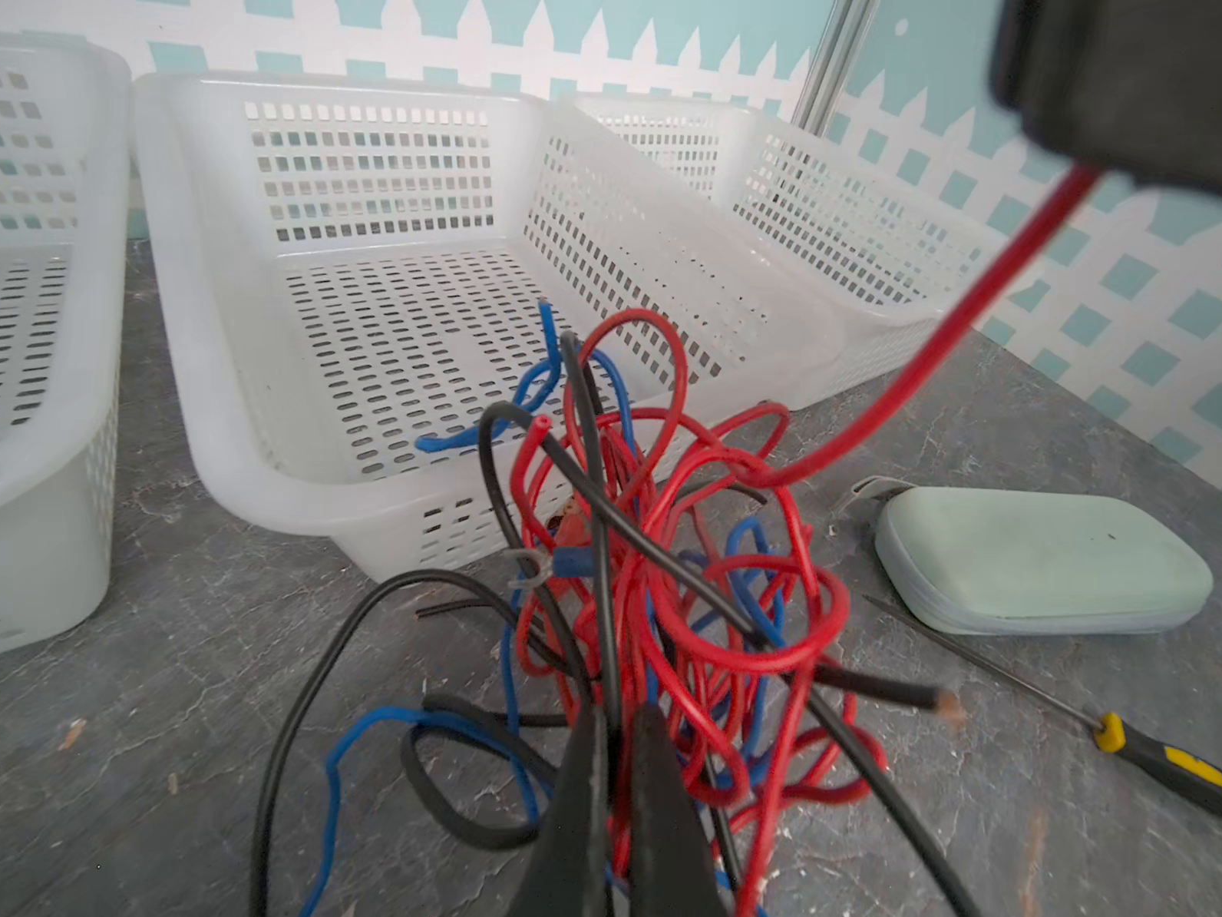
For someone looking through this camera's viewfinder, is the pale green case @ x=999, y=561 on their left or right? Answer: Right
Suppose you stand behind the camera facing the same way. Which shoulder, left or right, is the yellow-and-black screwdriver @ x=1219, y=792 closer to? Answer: Right
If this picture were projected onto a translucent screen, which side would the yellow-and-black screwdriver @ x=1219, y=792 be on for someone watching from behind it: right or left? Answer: Left
